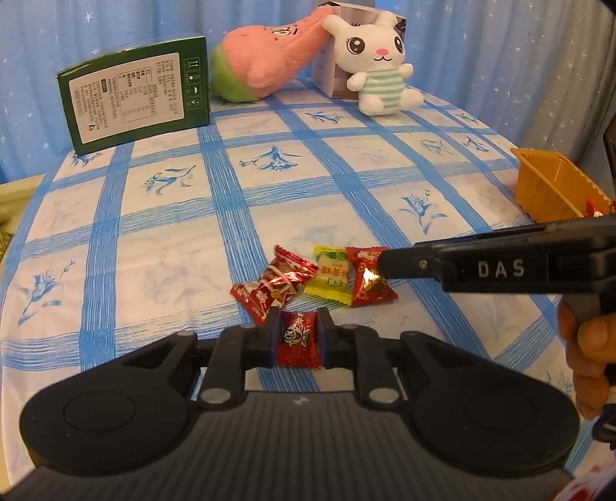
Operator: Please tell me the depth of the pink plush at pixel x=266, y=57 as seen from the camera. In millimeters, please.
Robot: 365 millimeters.
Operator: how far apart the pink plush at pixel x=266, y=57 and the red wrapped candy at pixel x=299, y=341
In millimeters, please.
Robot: 401 millimeters.
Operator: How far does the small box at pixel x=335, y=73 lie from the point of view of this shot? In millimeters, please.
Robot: 445 millimeters.
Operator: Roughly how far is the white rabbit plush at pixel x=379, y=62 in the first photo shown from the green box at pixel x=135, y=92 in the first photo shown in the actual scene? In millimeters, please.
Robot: 355 millimeters.
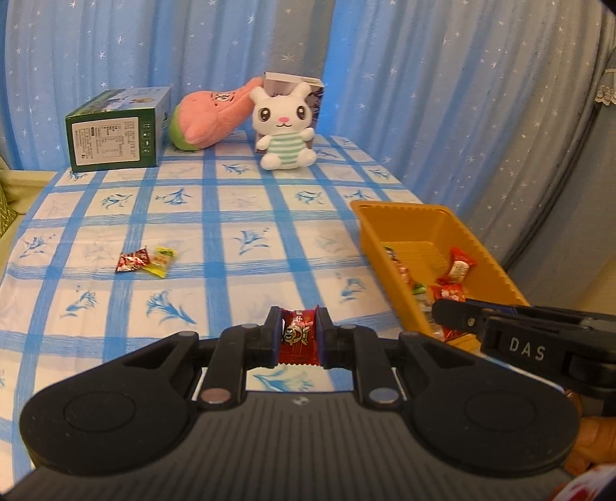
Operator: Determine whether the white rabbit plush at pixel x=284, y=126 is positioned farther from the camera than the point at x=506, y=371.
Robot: Yes.
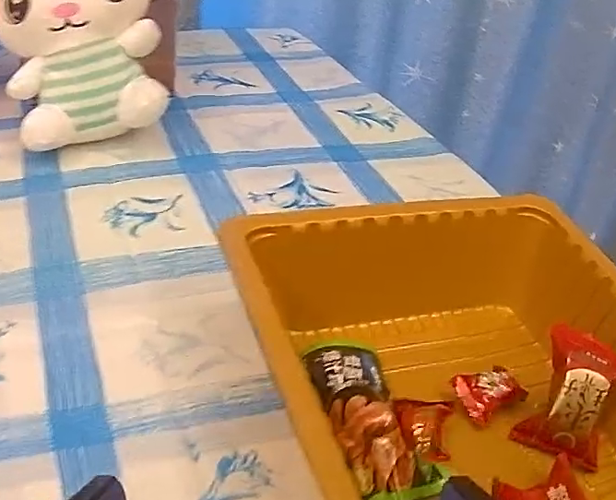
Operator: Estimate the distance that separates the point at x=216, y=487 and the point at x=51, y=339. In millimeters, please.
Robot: 130 millimeters.
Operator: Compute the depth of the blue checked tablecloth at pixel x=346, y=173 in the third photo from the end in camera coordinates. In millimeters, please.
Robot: 298 millimeters.
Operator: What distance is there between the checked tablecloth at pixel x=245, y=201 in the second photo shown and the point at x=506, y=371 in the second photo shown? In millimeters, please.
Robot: 472 millimeters.
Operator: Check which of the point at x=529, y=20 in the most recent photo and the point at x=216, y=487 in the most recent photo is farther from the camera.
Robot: The point at x=529, y=20 in the most recent photo.
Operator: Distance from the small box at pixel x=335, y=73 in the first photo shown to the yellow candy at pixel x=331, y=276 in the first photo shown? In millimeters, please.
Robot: 413 millimeters.
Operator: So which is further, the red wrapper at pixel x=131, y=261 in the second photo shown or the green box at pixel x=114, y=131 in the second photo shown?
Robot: The green box.
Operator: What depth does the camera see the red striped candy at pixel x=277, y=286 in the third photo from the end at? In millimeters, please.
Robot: 180 millimeters.
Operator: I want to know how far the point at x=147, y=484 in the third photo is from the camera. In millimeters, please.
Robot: 297 millimeters.
